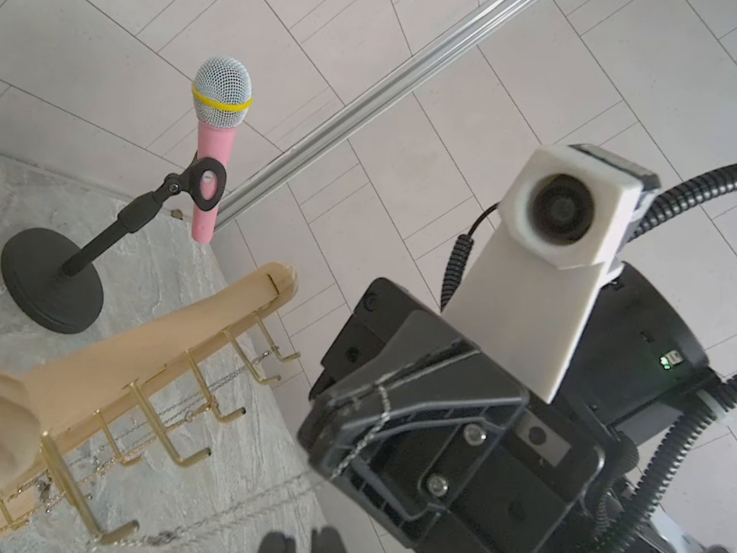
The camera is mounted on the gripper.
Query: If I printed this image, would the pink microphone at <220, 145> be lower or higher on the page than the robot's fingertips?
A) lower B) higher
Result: B
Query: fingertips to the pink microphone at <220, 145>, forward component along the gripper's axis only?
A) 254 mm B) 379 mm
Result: B
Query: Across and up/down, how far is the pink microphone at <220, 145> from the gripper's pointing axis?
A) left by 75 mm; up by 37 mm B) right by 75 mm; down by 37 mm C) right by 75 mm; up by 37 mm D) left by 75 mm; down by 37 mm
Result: D
